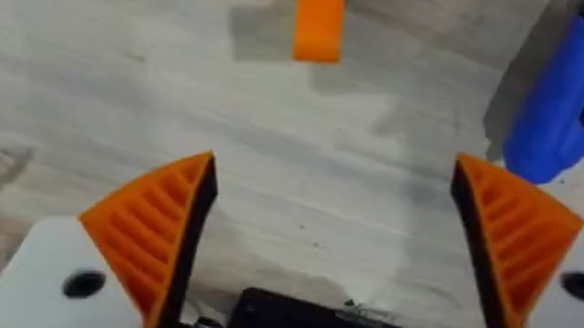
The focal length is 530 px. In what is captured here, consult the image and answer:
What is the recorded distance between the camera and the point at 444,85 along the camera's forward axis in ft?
1.045

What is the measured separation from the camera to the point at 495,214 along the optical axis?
0.132m

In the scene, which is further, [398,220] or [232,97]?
[398,220]

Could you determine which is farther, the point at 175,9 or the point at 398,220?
the point at 398,220

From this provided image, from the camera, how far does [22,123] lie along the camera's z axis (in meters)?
0.359

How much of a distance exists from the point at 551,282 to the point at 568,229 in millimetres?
24

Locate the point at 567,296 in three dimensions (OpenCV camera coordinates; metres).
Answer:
(0.053, 0.026, 0.101)

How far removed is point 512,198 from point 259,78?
215 millimetres

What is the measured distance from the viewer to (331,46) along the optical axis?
8.50 inches

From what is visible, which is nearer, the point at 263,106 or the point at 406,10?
the point at 406,10

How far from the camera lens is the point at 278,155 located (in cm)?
36.0

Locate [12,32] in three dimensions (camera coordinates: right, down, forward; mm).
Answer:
(-166, -79, 319)

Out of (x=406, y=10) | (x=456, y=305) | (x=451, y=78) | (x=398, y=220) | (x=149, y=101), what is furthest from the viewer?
(x=456, y=305)

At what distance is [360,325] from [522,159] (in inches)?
8.45

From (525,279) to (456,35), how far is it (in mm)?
218

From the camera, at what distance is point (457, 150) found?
0.347m

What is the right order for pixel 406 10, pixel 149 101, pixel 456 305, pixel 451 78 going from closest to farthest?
pixel 406 10, pixel 451 78, pixel 149 101, pixel 456 305

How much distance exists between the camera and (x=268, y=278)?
1.427ft

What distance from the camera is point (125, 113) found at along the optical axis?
1.143ft

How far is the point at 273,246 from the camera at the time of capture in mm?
413

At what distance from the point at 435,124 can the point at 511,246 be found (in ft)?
0.732

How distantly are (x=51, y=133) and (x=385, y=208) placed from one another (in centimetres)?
23.6

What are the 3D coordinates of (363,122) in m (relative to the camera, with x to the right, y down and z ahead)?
(0.046, -0.027, 0.339)
